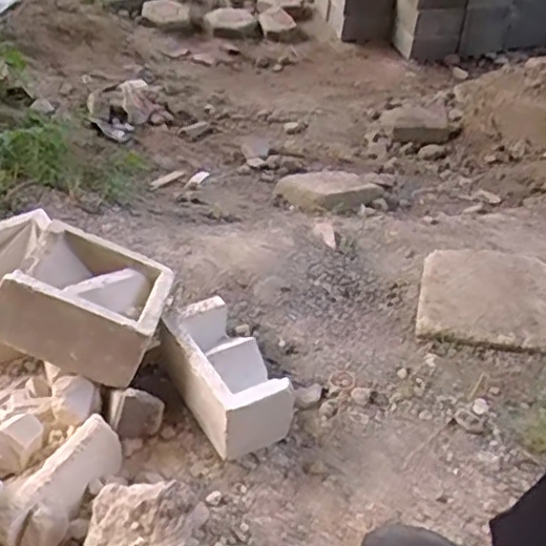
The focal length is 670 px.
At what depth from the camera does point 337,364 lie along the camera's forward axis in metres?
0.99

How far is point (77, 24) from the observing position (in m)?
2.50

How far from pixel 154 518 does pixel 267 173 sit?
1277mm

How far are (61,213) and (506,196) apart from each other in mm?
1061

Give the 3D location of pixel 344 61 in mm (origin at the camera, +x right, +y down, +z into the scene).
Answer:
(264, -778, 2481)

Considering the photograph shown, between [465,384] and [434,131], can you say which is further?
[434,131]

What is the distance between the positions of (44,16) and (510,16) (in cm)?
174.9

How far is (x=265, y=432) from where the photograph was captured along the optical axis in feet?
2.92

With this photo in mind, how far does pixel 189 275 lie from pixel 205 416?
1.061 feet

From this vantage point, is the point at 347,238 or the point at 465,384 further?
the point at 347,238

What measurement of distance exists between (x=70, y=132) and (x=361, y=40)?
1237 millimetres

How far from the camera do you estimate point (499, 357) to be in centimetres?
98.0

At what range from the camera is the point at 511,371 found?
3.172ft

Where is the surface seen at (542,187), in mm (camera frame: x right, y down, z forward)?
(611, -195, 1554)

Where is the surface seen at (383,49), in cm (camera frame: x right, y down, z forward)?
(41.8, -84.3, 255.5)

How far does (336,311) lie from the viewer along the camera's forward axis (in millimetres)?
1098

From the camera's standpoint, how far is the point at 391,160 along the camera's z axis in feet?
6.31

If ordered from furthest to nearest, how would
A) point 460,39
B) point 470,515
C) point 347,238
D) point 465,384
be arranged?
point 460,39 → point 347,238 → point 465,384 → point 470,515

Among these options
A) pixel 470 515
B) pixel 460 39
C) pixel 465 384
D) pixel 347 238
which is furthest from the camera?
pixel 460 39

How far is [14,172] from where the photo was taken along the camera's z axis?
1.36m

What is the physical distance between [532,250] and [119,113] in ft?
4.39

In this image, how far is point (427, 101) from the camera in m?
2.23

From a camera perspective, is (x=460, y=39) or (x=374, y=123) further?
(x=460, y=39)
